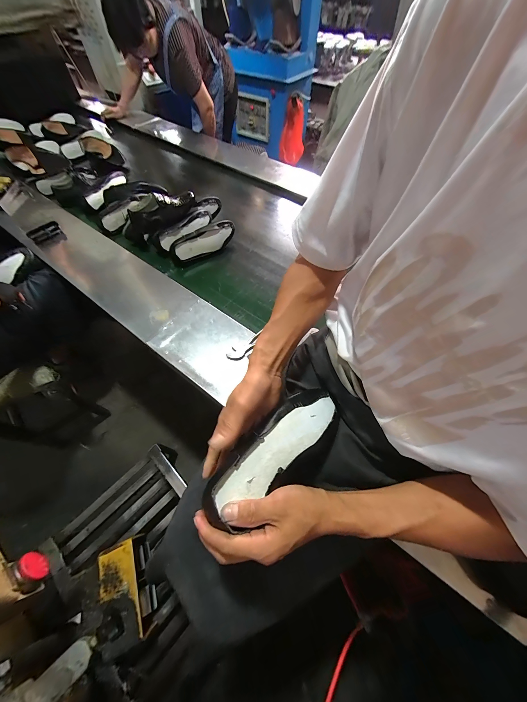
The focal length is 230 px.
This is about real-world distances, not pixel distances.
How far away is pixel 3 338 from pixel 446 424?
1266 millimetres

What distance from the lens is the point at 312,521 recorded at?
265 mm

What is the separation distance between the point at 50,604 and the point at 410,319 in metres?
1.376

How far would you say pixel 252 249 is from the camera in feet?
3.141

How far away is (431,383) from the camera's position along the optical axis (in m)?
0.247

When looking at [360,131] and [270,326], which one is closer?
[360,131]

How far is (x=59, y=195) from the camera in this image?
41.66 inches

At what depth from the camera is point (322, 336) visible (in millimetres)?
443

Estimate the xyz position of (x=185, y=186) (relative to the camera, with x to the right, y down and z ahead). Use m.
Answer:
(-0.377, -0.796, 1.131)

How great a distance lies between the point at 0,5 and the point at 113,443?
2.155 meters

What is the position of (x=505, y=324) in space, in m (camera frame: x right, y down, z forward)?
(0.181, -0.020, 0.176)

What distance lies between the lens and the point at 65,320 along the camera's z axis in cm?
97.7

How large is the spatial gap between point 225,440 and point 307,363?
0.708ft

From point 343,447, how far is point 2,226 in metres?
1.552

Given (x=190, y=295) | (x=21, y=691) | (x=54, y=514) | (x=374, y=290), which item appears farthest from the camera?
(x=54, y=514)

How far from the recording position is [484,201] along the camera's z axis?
0.158m

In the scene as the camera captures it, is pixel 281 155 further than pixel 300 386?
Yes

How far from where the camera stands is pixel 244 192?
1.182 meters

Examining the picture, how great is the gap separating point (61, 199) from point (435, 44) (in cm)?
144.7

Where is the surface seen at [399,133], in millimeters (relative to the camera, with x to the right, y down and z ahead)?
(114, -182, 196)

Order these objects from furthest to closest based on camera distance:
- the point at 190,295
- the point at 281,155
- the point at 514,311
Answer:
1. the point at 281,155
2. the point at 190,295
3. the point at 514,311

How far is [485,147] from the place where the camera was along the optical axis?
149 millimetres

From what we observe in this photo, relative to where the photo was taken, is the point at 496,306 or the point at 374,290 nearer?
the point at 496,306
